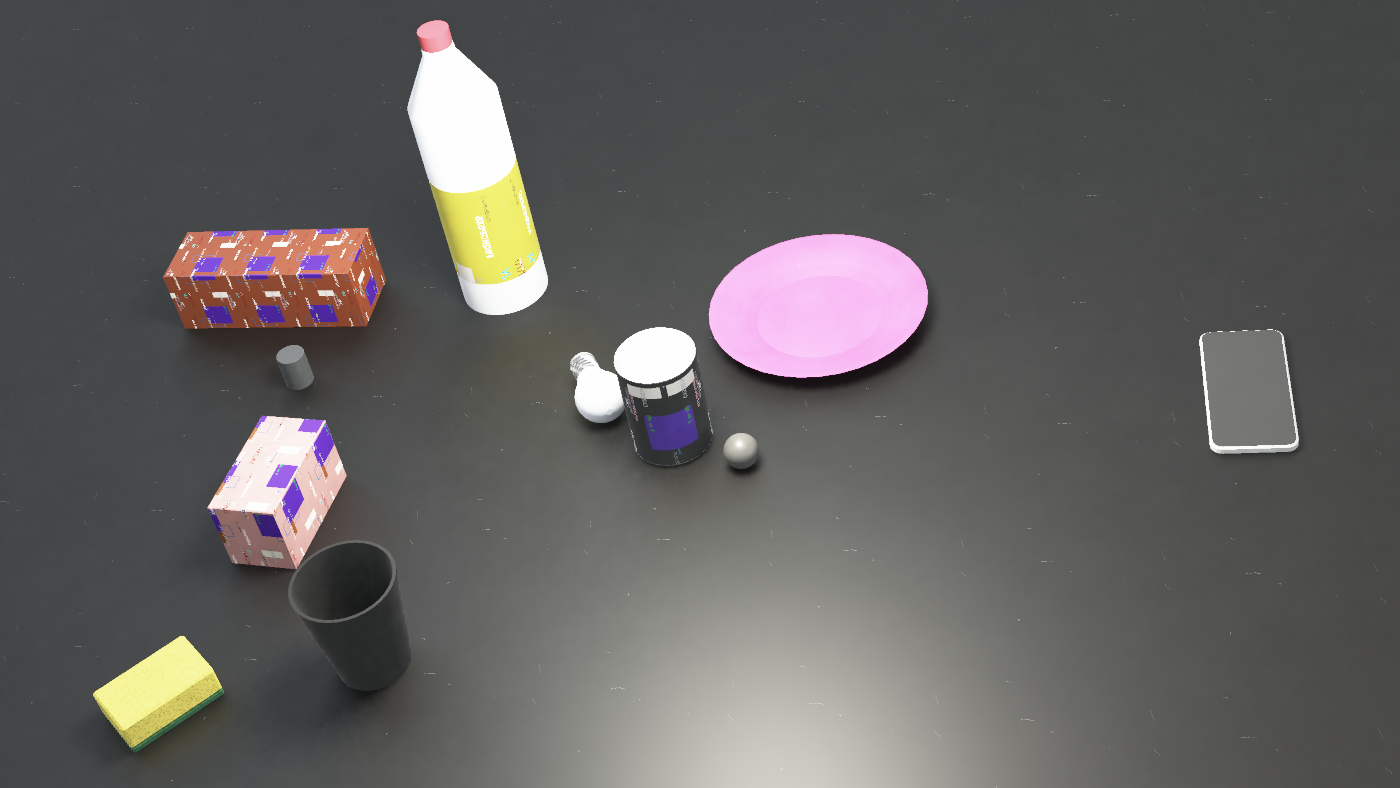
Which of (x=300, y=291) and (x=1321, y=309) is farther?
(x=300, y=291)

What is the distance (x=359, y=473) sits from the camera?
1873 millimetres

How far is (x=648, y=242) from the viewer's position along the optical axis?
2.066 meters

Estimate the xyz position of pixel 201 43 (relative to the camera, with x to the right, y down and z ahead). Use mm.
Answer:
(-630, -443, 2513)

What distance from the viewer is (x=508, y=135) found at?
1.920 meters

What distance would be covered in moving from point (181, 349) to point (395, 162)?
0.347 meters

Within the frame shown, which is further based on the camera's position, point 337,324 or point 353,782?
point 337,324

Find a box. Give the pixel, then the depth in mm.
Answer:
[276, 278], 2009 mm

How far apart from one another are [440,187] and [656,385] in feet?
1.103

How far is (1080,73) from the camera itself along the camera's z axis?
2169 mm

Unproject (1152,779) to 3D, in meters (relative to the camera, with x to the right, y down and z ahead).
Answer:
(0.338, 0.288, 1.486)

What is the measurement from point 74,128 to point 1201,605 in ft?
4.915

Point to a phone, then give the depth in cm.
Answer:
(1248, 392), 175.8 cm

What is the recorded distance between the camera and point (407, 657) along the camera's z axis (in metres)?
1.678

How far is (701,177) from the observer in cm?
213.6

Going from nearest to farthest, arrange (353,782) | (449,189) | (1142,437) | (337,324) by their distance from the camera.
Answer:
(353,782) < (1142,437) < (449,189) < (337,324)

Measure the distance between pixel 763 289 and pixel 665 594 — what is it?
0.395 metres

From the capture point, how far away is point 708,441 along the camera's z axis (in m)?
1.818

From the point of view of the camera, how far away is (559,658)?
1665mm
